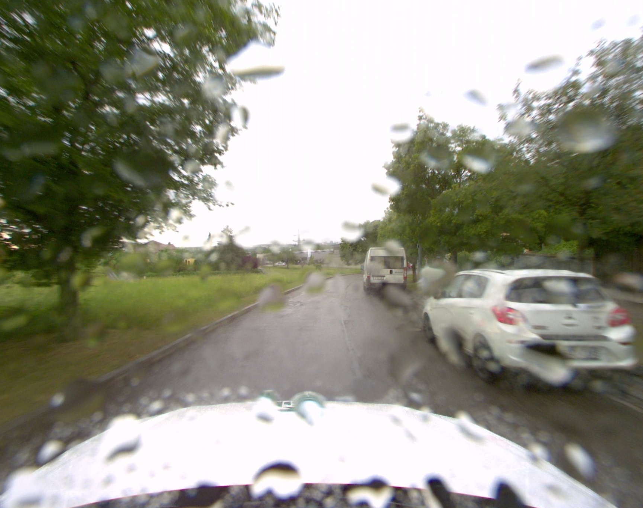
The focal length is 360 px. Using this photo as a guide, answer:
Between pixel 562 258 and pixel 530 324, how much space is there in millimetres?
14663

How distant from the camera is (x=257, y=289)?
18934mm

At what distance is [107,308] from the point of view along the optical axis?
342 inches

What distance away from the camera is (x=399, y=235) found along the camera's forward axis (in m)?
23.2

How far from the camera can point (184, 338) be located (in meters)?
6.91

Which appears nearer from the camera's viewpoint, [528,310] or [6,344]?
[528,310]

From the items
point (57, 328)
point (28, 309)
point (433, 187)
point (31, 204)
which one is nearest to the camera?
point (31, 204)

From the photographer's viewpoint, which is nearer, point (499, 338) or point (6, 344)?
point (499, 338)

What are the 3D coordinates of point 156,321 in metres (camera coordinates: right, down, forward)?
(-4.00, 1.60, 8.32)

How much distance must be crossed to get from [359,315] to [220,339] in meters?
5.13

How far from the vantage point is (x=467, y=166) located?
7532mm

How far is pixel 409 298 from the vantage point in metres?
17.1

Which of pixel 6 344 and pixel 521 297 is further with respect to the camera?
pixel 6 344

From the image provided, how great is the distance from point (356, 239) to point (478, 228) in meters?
55.5

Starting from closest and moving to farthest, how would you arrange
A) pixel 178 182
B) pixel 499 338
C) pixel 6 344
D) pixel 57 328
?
pixel 499 338
pixel 6 344
pixel 57 328
pixel 178 182

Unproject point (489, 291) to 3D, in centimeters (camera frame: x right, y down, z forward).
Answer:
(221, 50, 503)

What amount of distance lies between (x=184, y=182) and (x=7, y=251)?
4.46 metres

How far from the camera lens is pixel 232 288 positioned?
14.9 meters

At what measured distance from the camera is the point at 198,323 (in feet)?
28.6

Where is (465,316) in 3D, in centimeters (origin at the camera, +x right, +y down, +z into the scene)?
(207, 91, 545)

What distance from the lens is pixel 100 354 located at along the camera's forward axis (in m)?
5.33

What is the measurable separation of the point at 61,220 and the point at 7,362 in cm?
246

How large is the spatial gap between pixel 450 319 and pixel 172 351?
15.9 ft
